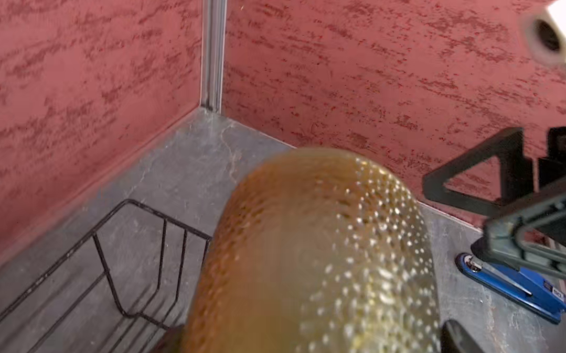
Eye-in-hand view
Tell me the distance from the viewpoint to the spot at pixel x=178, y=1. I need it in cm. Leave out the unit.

58.7

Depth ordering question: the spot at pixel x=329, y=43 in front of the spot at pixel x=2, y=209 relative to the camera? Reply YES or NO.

NO

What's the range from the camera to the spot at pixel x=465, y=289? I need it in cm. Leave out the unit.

53.2

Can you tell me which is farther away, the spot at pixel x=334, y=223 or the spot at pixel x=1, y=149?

spot at pixel x=1, y=149

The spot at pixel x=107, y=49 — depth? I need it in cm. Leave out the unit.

49.6

